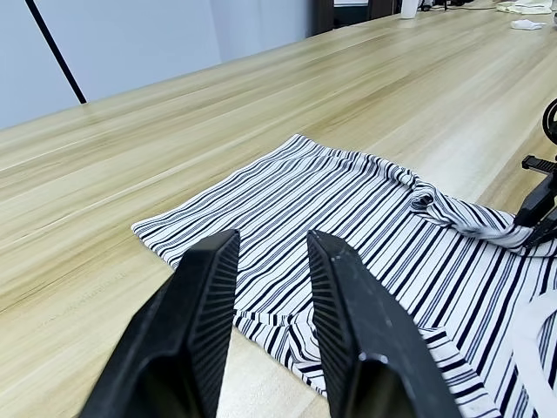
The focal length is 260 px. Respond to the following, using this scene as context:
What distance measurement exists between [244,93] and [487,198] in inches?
22.04

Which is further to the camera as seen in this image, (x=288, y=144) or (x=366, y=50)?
(x=366, y=50)

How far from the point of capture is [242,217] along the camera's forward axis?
320mm

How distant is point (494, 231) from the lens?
259 mm

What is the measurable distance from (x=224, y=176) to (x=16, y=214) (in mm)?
287

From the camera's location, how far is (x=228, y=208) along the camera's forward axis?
33.4 centimetres

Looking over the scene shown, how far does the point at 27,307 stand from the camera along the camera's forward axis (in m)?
0.25

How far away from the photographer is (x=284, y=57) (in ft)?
2.90

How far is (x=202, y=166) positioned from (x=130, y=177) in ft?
0.36

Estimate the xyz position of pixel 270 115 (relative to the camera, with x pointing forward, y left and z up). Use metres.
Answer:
(0.542, 0.021, 0.223)

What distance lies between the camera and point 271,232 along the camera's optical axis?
0.29 metres

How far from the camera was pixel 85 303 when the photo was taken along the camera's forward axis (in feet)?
0.82

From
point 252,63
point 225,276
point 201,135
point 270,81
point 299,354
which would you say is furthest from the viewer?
point 252,63

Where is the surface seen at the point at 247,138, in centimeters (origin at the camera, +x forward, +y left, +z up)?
(47.6, 6.0, 15.5)

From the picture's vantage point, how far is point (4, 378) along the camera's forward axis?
20.2 centimetres

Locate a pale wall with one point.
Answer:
[130,34]

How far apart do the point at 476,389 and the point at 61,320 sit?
33.6 cm

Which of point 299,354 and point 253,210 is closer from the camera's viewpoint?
point 299,354
